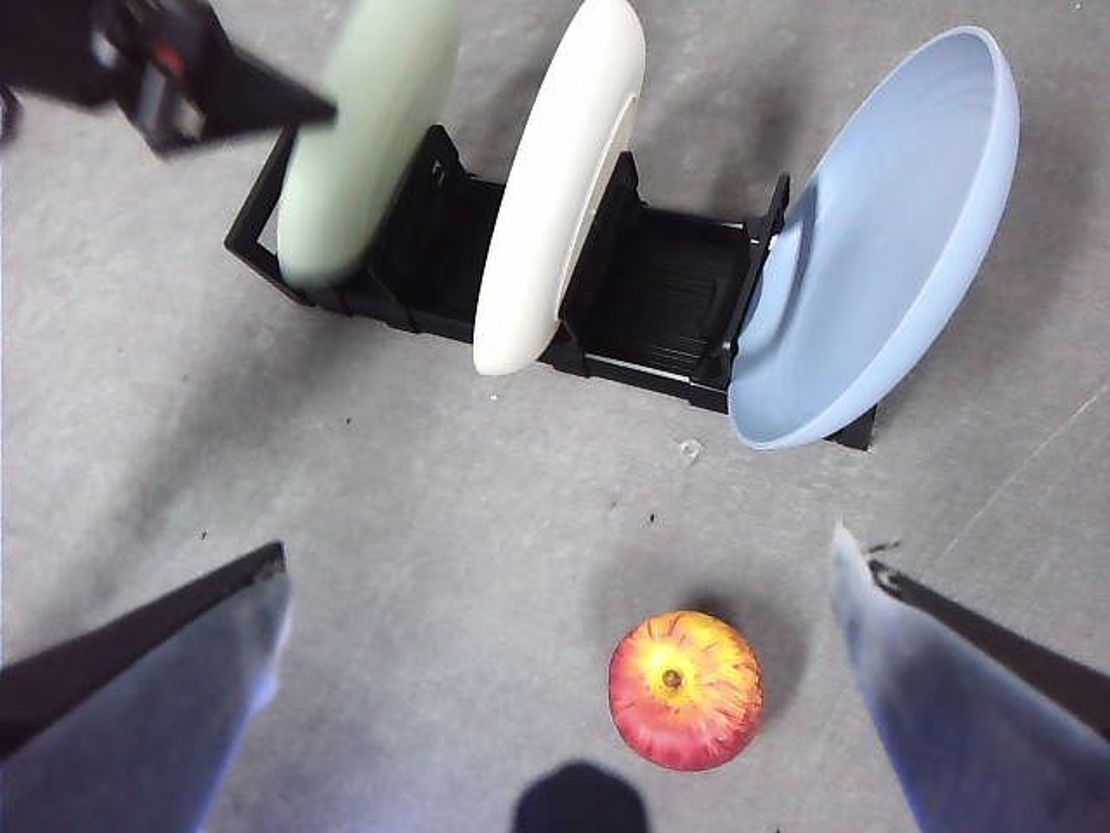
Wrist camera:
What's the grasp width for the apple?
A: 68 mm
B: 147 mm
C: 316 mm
A

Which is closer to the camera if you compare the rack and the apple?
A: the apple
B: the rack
A

